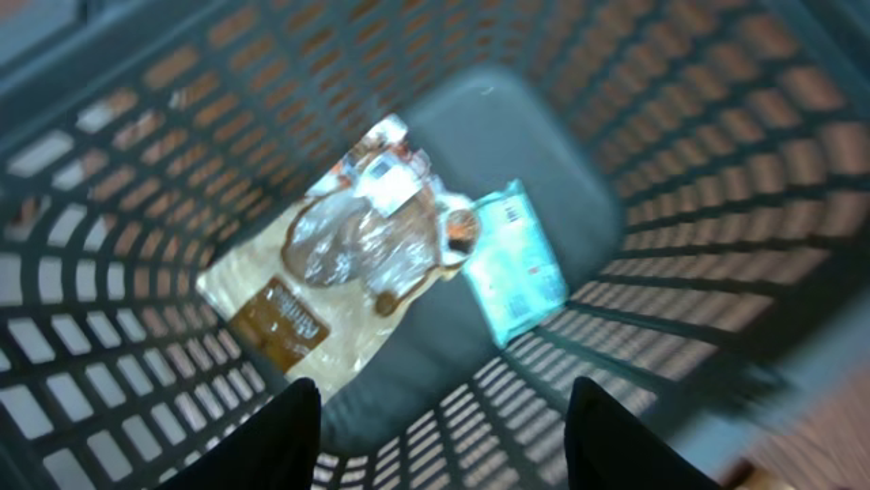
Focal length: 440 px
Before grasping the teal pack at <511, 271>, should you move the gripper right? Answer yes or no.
yes
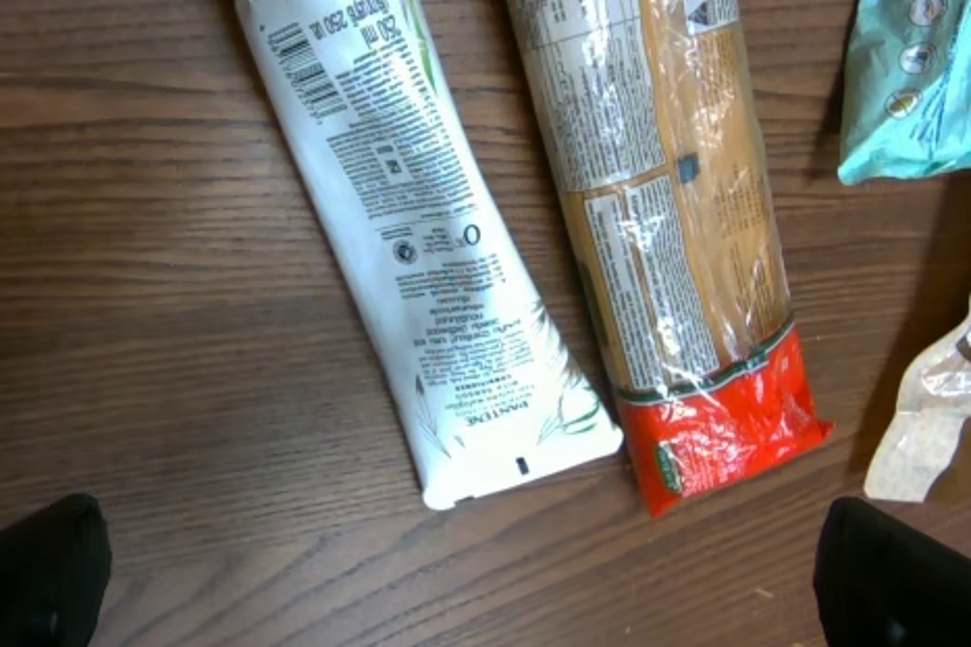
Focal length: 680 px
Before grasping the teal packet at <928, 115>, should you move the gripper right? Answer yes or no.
yes
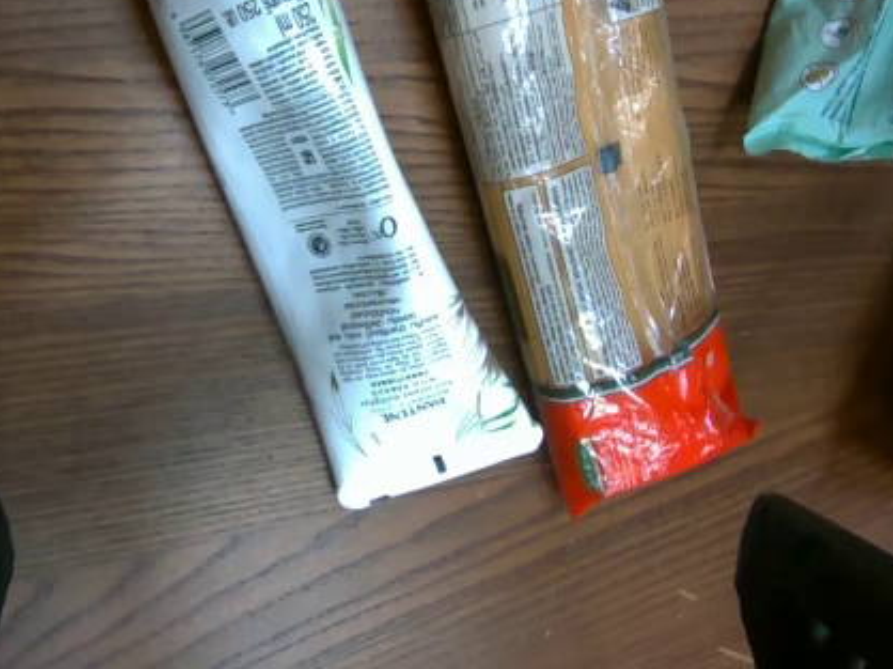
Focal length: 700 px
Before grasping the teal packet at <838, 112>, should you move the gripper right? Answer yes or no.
yes
